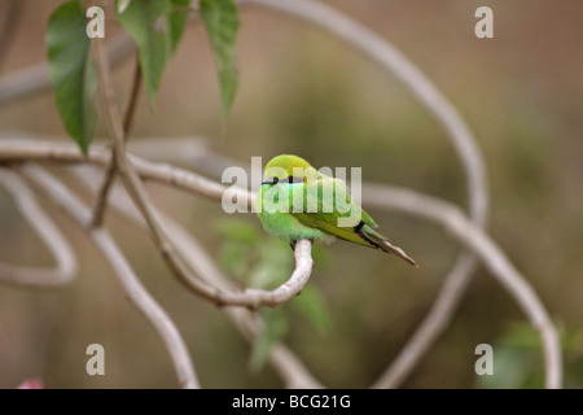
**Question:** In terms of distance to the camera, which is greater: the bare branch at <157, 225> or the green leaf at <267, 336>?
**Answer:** The green leaf

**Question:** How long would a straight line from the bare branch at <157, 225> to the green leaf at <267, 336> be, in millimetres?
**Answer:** 307 mm

